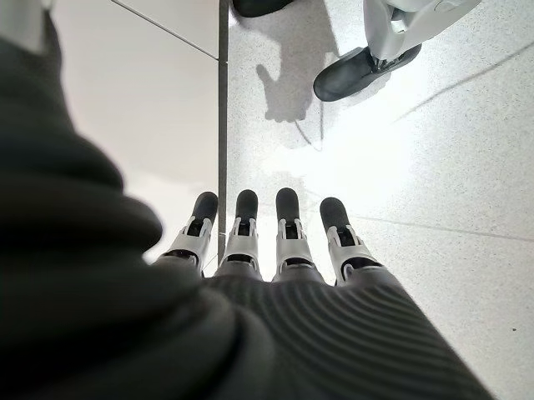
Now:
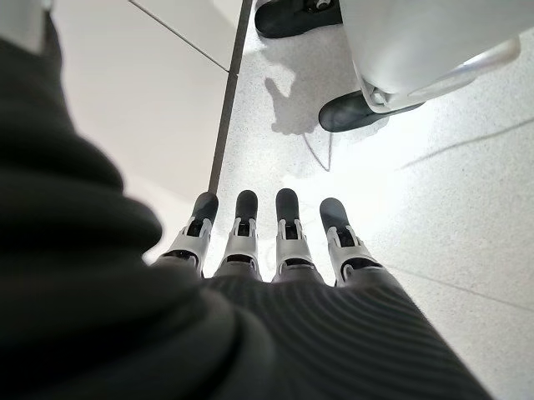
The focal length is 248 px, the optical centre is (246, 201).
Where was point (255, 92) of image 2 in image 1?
[247, 76]
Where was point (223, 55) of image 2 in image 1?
[210, 43]
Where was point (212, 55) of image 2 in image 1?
[199, 45]
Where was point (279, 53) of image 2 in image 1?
[264, 33]
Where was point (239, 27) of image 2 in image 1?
[221, 15]
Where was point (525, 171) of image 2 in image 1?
[527, 106]
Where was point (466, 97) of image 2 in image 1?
[458, 41]
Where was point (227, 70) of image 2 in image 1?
[216, 58]
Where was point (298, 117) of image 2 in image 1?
[293, 93]
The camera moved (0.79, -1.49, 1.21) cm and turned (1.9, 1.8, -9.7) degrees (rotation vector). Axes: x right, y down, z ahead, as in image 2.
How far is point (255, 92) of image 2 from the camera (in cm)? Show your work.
Same point in image 1: (247, 76)
Lens distortion: small
With the camera's turn undone = (247, 76) rotated by (-1.9, -1.8, 9.7) degrees = (259, 87)
Shift in y = 87 − 92 = -5 px, too small to triangulate
Depth ≈ 47.7 cm
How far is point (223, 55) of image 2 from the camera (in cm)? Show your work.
Same point in image 1: (210, 43)
Lens distortion: small
With the camera's turn undone = (210, 43) rotated by (-1.9, -1.8, 9.7) degrees = (229, 49)
Shift in x = 229 − 223 = 6 px, too small to triangulate
Depth ≈ 40.0 cm
